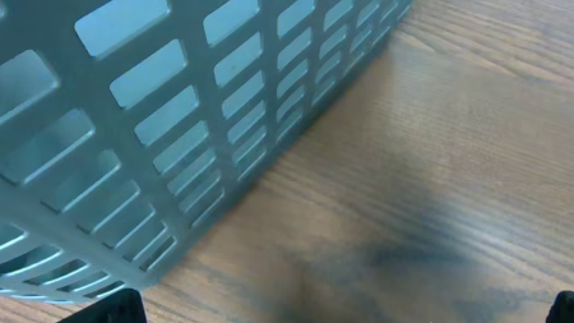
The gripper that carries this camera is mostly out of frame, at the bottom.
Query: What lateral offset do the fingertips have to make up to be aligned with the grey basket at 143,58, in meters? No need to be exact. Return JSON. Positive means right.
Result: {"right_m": -0.06}
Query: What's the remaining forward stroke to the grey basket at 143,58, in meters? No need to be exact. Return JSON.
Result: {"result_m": 0.05}
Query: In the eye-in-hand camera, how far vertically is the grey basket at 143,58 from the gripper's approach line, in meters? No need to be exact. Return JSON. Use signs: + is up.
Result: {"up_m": 0.05}
